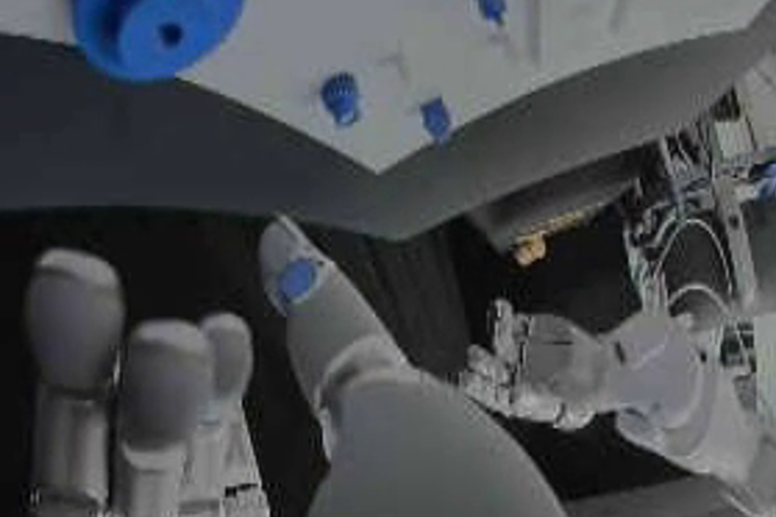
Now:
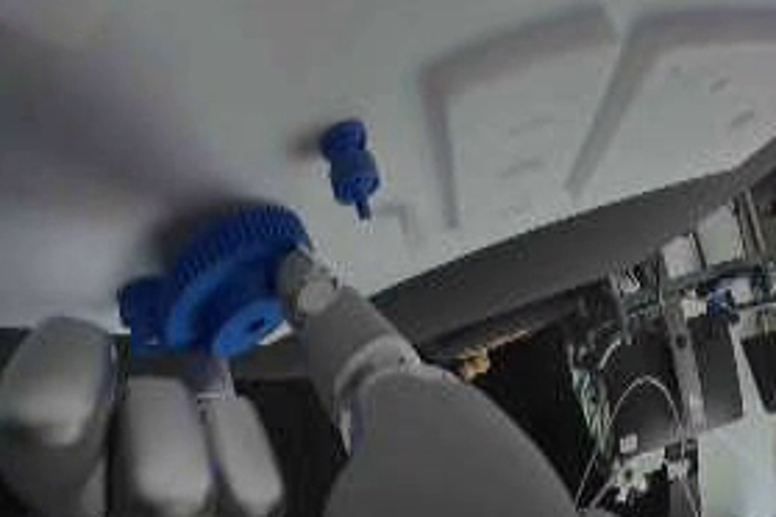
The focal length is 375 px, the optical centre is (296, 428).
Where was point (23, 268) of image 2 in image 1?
[287, 46]
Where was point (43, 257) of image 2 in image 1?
[303, 40]
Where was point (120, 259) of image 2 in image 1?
[341, 54]
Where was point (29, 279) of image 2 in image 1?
[284, 57]
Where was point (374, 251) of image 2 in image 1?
[479, 77]
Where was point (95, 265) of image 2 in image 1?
[326, 55]
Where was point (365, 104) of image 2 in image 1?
out of view
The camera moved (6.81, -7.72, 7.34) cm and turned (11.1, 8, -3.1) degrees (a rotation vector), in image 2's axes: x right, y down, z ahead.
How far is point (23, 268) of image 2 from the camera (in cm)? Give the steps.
In image 1: (287, 46)
Lens distortion: too large to triangulate
Estimated depth ≈ 9.7 cm
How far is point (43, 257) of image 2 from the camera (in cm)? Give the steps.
In image 1: (303, 40)
Lens distortion: too large to triangulate
Estimated depth ≈ 9.7 cm
